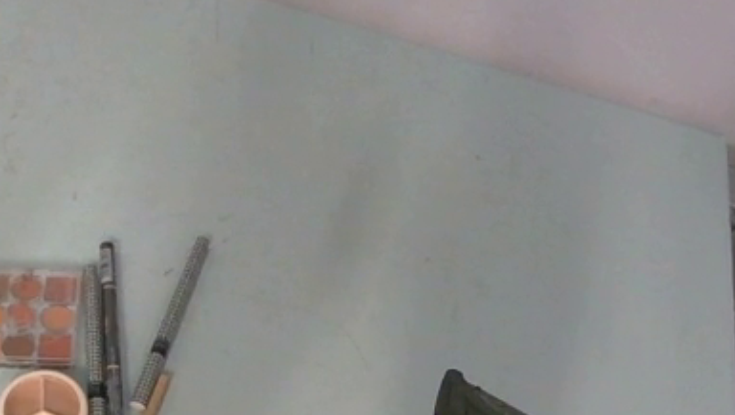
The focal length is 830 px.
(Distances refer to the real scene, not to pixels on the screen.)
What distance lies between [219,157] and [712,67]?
15.45 inches

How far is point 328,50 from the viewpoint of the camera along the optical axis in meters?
0.697

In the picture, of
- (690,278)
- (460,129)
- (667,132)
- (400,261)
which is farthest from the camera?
(667,132)

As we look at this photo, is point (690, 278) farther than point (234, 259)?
Yes

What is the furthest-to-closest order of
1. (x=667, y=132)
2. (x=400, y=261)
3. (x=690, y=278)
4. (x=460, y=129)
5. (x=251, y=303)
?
(x=667, y=132)
(x=460, y=129)
(x=690, y=278)
(x=400, y=261)
(x=251, y=303)

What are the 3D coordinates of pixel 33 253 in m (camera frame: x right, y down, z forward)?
(-0.212, 0.028, 0.498)

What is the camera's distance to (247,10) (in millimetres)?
709

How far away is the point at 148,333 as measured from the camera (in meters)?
0.482

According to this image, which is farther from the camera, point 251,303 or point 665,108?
point 665,108

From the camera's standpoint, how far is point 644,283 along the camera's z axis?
1.997 ft

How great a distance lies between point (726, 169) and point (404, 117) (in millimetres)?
255

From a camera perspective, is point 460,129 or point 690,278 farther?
point 460,129

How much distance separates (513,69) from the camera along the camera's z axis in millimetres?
740

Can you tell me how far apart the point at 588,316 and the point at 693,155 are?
20.6cm

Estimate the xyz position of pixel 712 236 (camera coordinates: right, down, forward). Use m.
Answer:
(0.244, 0.024, 0.657)

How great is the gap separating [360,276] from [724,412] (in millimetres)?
240

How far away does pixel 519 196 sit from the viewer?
638 millimetres

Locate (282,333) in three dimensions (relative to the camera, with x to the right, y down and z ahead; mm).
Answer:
(-54, 78, 506)

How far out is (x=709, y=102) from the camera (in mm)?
735

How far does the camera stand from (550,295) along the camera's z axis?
0.581 m

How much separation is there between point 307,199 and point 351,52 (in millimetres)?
169

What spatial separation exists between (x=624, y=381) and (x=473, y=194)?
166mm

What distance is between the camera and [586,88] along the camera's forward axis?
74.4 cm
